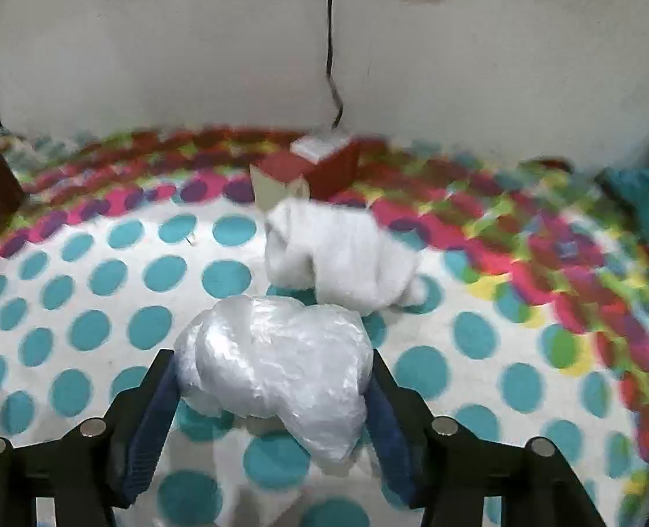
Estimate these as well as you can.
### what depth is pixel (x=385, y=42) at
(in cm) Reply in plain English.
Pixel (x=385, y=42) sits 21.3 cm from the camera.

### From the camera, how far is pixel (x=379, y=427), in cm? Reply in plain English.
The z-distance from the camera to pixel (x=379, y=427) is 9.4 cm.

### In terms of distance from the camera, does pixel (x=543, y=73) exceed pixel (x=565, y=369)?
yep

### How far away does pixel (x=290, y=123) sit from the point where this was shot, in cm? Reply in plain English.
The camera sees pixel (x=290, y=123) at a depth of 27.1 cm.

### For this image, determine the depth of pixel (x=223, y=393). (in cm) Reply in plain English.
The distance from the camera to pixel (x=223, y=393) is 10.4 cm.

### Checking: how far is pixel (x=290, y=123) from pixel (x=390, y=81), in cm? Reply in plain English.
The distance separating pixel (x=290, y=123) and pixel (x=390, y=81) is roughly 8.8 cm.

